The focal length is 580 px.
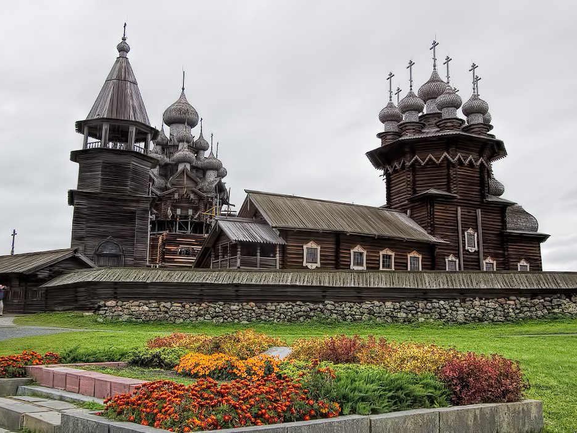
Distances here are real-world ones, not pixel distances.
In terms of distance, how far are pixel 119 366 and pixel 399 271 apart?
45.3 feet

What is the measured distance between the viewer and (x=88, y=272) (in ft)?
74.0

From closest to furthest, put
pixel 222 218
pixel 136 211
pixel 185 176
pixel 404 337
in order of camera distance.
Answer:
pixel 404 337 < pixel 222 218 < pixel 136 211 < pixel 185 176

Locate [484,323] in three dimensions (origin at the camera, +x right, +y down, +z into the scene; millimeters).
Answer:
(7331, 3991, 21695)

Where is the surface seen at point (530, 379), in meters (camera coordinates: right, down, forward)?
(3.98, 2.68, 9.54)

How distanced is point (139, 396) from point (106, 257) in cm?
2877

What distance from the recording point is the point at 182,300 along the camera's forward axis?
21285mm

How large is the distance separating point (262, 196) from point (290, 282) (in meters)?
10.9

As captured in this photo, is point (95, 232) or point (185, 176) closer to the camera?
point (95, 232)

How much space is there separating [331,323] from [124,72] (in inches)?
957

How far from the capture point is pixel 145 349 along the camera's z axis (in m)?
11.0

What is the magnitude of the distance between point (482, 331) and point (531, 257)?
2450cm

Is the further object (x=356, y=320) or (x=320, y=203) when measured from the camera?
(x=320, y=203)

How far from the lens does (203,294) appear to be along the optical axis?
2136 centimetres

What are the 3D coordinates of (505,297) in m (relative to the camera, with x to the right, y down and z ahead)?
(8.37, 3.11, 22.38)

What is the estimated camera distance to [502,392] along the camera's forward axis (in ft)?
24.7

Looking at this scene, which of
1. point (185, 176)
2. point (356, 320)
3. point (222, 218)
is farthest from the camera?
point (185, 176)

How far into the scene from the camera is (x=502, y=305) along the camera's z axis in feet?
73.0

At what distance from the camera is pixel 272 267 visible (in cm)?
2880

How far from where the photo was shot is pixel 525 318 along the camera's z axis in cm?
2216

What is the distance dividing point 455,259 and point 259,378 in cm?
3112

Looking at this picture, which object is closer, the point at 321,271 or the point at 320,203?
the point at 321,271

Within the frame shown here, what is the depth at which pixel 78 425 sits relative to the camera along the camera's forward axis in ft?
20.3
